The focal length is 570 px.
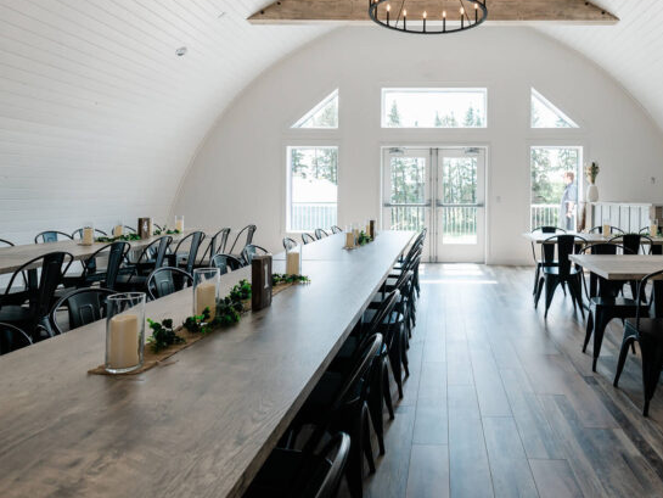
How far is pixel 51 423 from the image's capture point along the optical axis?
127cm

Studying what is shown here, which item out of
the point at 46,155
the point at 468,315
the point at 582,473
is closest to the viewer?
the point at 582,473

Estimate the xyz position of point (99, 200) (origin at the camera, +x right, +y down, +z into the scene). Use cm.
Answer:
(-289, -64, 815)

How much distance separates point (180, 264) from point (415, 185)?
3.91 meters

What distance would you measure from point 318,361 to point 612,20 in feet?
22.4

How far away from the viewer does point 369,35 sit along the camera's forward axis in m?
9.24

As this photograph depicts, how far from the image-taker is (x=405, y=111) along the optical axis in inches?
367

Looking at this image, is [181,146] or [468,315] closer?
[468,315]

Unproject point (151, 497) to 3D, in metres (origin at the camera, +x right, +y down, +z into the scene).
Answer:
(-0.26, 0.37, 0.93)

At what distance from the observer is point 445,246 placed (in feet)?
30.7

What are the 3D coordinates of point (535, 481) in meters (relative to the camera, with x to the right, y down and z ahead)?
(0.84, 0.95, 2.23)

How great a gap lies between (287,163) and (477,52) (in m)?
3.57

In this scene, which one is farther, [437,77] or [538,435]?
[437,77]

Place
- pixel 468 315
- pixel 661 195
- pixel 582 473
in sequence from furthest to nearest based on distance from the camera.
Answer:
1. pixel 661 195
2. pixel 468 315
3. pixel 582 473

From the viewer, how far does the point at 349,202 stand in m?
9.45

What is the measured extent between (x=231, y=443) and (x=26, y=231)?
6.76 meters

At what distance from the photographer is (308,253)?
4434mm

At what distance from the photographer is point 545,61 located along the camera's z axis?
8.67 m

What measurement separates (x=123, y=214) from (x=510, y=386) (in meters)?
6.81

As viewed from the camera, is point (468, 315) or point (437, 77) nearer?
point (468, 315)

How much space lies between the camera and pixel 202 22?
6.89 metres

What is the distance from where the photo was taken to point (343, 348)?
9.60 ft

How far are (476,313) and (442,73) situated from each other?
4.99 m
